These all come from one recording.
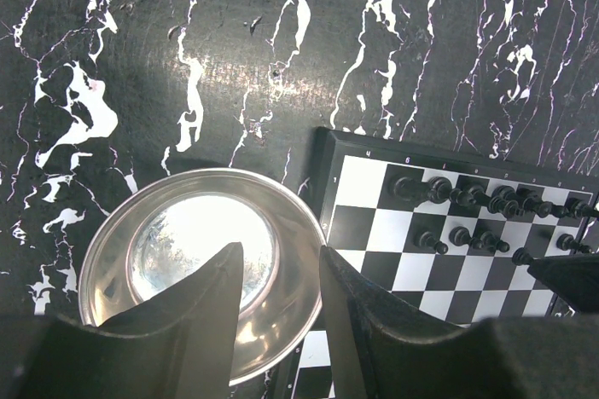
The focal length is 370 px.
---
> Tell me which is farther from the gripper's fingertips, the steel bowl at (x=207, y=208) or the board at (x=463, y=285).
the board
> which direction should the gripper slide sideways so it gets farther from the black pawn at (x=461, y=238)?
left
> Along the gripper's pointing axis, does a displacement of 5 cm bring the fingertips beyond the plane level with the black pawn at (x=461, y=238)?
no
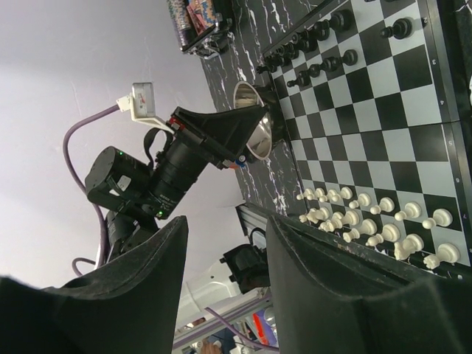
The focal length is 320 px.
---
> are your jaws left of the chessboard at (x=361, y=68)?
yes
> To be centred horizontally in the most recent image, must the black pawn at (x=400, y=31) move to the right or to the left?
left
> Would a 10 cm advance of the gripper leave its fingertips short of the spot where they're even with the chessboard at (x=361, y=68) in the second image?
yes
